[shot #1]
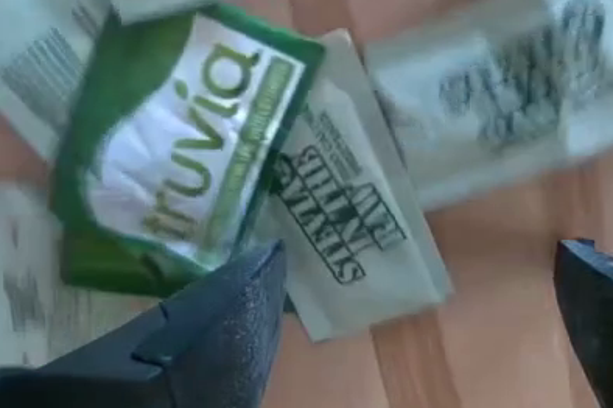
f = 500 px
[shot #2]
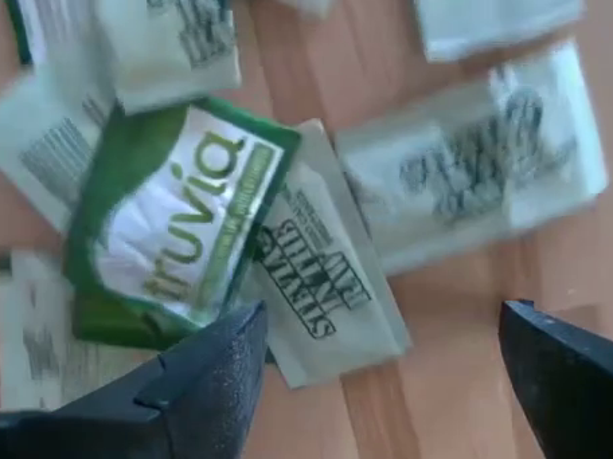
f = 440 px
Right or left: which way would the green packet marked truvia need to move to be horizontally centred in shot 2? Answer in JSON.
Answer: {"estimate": "right"}
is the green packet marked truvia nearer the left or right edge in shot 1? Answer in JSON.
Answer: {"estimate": "left"}
